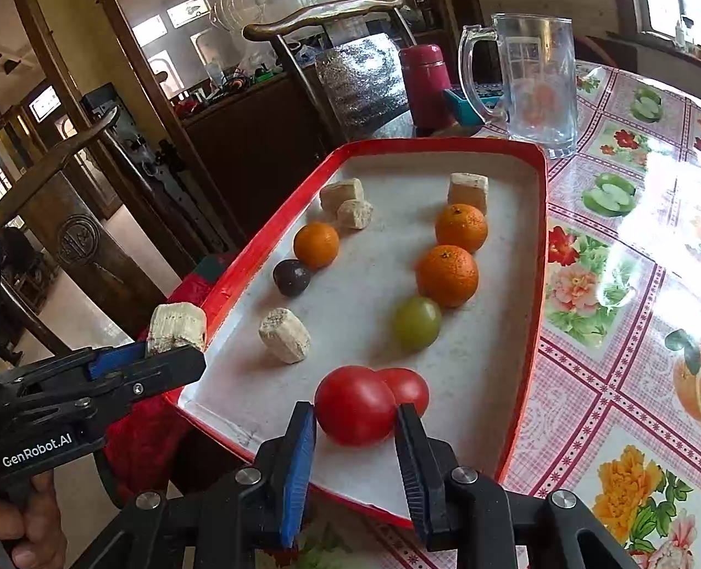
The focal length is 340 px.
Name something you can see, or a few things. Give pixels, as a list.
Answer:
- tray (535, 255)

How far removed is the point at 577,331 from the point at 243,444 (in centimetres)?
19.9

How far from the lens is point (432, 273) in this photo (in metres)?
0.18

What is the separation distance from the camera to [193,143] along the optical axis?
95.9cm

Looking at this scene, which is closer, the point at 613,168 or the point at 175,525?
the point at 175,525

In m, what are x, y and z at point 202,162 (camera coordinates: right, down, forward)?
(-0.490, -0.420, 1.006)

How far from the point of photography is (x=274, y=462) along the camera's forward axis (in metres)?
0.08

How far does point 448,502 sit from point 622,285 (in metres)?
0.19

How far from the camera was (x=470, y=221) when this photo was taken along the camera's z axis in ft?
0.66

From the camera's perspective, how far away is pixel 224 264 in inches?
26.28

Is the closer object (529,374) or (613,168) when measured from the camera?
(529,374)

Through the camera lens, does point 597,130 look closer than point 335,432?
No

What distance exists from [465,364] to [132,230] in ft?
11.14

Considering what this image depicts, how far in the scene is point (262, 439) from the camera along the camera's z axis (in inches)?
6.59

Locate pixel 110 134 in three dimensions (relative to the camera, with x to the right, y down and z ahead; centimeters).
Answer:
(-48.5, -32.5, 51.3)

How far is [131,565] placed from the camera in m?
0.04

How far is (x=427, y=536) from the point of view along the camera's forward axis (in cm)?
5.9

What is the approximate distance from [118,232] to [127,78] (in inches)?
106.70
